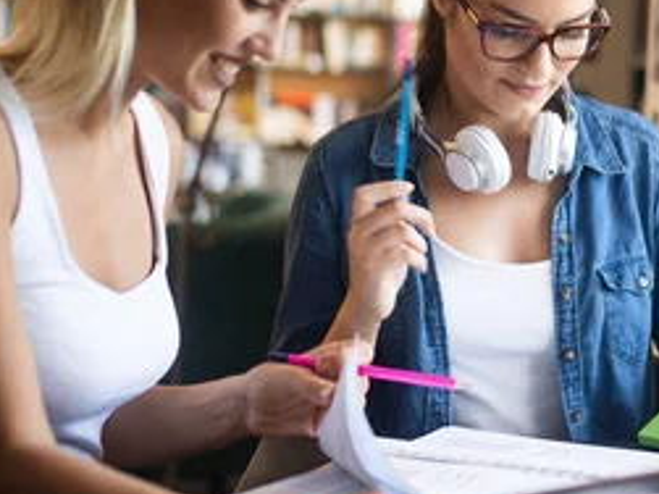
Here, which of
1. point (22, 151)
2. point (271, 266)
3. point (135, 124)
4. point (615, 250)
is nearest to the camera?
point (22, 151)

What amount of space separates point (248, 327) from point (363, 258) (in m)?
2.45

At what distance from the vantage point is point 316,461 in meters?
1.49

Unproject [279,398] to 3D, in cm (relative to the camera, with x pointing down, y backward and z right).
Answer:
(15, -137, -5)

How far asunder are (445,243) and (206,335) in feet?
7.50

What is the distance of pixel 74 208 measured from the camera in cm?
125

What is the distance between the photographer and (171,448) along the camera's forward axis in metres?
1.44

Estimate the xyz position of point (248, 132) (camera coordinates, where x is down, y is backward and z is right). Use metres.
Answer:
(-0.70, -8.53, -0.49)

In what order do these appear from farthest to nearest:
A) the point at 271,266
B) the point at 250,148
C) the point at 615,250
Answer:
the point at 250,148 > the point at 271,266 > the point at 615,250

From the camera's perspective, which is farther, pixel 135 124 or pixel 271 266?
pixel 271 266

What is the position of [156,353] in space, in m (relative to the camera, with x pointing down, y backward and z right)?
(0.10, -1.30, -0.16)

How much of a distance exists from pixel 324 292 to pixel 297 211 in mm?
123

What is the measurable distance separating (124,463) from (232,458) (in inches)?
102

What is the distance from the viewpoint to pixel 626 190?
1.75m

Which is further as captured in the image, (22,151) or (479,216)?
(479,216)

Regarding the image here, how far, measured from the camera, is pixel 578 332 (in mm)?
1670

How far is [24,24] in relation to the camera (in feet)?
4.04

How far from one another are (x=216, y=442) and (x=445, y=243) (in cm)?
42

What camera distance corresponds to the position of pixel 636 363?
1.72 m

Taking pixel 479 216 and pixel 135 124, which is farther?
pixel 479 216

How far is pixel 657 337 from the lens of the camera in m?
1.82

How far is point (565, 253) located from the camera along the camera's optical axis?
170cm

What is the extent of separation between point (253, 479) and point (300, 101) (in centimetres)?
717
